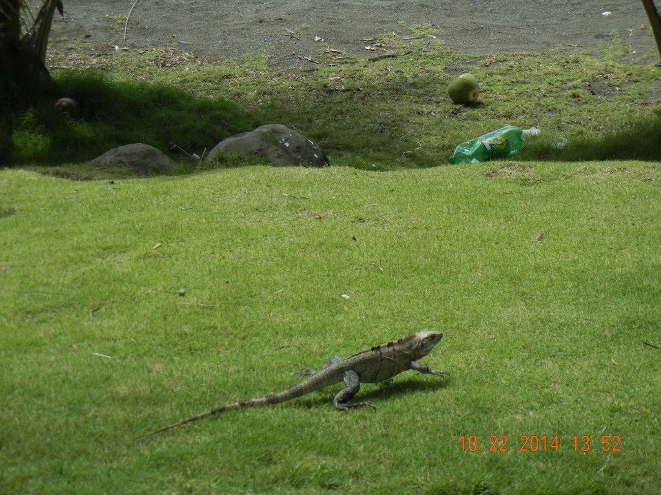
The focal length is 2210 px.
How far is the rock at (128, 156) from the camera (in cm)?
930.0
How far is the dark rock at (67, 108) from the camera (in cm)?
1100.0
